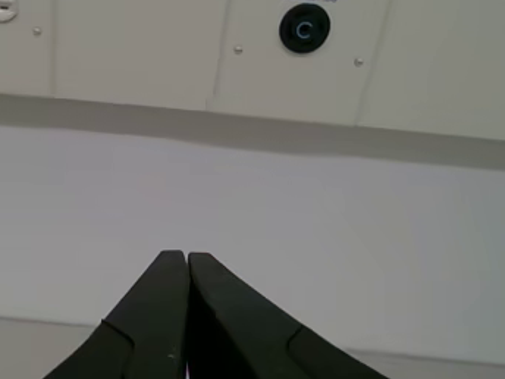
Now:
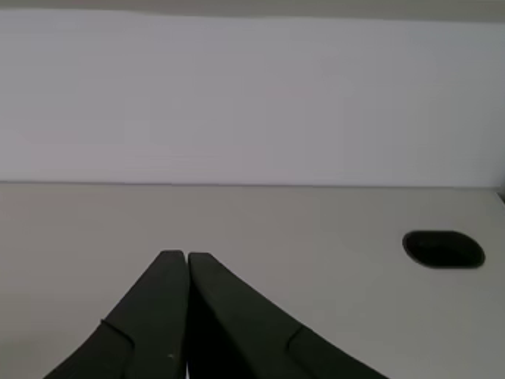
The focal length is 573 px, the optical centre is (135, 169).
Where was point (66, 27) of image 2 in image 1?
[114, 151]
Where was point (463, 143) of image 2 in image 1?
out of view
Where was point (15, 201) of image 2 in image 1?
[37, 342]
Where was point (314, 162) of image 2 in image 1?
[380, 323]
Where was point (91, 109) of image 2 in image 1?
[132, 243]
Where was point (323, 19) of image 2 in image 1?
[392, 161]
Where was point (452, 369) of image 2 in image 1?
out of view
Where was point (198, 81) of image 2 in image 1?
[252, 220]
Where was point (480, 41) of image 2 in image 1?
out of view
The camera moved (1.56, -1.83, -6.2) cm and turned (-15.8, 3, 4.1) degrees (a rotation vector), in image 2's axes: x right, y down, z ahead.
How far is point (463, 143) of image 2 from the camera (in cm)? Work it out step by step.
Match in image 1: out of view, so can't triangulate
Depth ≈ 72.7 cm
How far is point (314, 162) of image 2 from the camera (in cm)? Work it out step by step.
Match in image 1: (380, 323)
Lens distortion: small
Without the rotation = (380, 323) rotated by (15.8, -3, -4.1) degrees = (343, 144)
Parallax in x = 343 - 314 = 29 px
Pixels from centre = 343 - 135 = 208 px
Depth = (focal length × move right - pixels from centre × move ahead) / parallax = (573 × 1.56 - 208 × (-6.2)) / 29 = (893.88 - (-1289.6)) / 29 = 2183.48 / 29 = 75.3 cm
